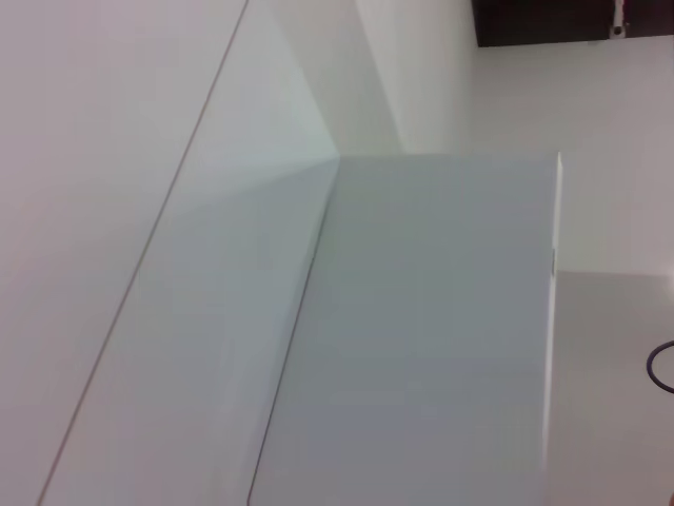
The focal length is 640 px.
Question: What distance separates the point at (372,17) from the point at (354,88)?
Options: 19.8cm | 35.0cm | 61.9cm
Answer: 19.8cm

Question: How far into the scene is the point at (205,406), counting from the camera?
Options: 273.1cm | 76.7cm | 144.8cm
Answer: 76.7cm

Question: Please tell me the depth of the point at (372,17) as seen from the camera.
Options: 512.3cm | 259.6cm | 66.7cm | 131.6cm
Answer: 131.6cm

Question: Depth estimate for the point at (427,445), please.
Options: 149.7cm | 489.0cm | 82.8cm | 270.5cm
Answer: 82.8cm

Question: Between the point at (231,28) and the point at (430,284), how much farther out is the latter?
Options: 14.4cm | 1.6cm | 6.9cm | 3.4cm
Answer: 14.4cm

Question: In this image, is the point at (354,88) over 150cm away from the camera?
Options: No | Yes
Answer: No

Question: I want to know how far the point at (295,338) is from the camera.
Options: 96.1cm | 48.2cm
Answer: 96.1cm

